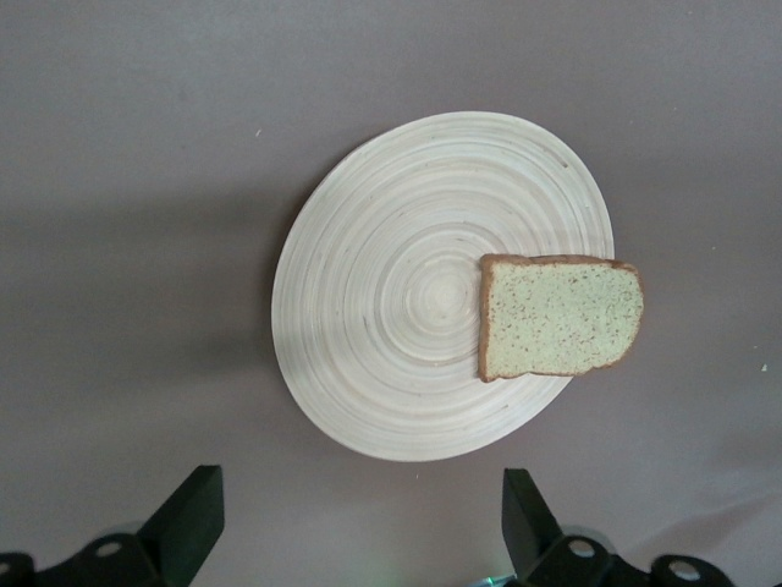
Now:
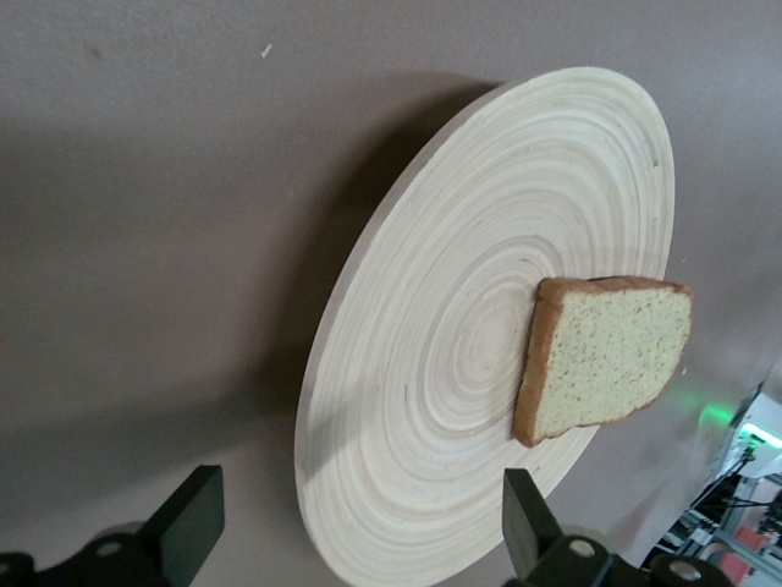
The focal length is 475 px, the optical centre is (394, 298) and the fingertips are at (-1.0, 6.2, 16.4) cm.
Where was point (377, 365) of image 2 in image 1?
[332, 299]
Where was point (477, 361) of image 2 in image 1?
[431, 310]
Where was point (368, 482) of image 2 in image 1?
[339, 376]
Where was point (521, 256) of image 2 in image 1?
[455, 236]
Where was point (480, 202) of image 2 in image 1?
[398, 200]
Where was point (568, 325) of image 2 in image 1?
[502, 289]
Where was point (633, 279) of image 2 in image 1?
[573, 256]
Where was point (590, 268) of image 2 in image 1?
[536, 248]
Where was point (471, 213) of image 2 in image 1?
[391, 207]
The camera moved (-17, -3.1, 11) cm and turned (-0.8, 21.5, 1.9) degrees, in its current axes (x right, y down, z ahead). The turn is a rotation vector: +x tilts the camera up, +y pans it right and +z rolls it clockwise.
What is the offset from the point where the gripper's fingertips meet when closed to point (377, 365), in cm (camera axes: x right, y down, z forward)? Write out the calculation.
In image 1: (332, 299)
Lens distortion: small
Corrected for the turn = (332, 299) rotated by (0.8, -21.5, -1.9) degrees = (131, 298)
Shift in x = 131 - 377 = -246 px
Pixels from centre = 131 - 394 = -263 px
Depth = (focal length · move right - pixels from centre · move ahead) / shift = (475 · (-17) - (-263) · 11) / (-246) = (-8075 - (-2893)) / (-246) = -5182 / (-246) = 21.1 cm
Right of the camera = (x - centre x) · depth / focal length = (377 - 394) · 21.1 / 475 = -0.8 cm
Down from the camera = (y - centre y) · depth / focal length = (365 - 298) · 21.1 / 475 = 3.0 cm
Offset = (right, down, depth) - fingertips = (-0.8, 3.0, 21.1) - (-1.0, 6.2, 16.4) = (0.2, -3.2, 4.7) cm
Between the fingers? no
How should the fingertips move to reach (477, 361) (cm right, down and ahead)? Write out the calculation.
In image 1: (431, 310)
Lens distortion: small
Corrected for the turn = (431, 310) rotated by (0.8, -21.5, -1.9) degrees = (249, 305)
Shift in x = 249 - 477 = -228 px
Pixels from centre = 249 - 394 = -145 px
Depth = (focal length · move right - pixels from centre · move ahead) / shift = (475 · (-17) - (-145) · 11) / (-228) = (-8075 - (-1595)) / (-228) = -6480 / (-228) = 28.4 cm
Right of the camera = (x - centre x) · depth / focal length = (477 - 394) · 28.4 / 475 = 5.0 cm
Down from the camera = (y - centre y) · depth / focal length = (361 - 298) · 28.4 / 475 = 3.8 cm
Offset = (right, down, depth) - fingertips = (5.0, 3.8, 28.4) - (-1.0, 6.2, 16.4) = (6.0, -2.4, 12.0) cm
Between the fingers? no
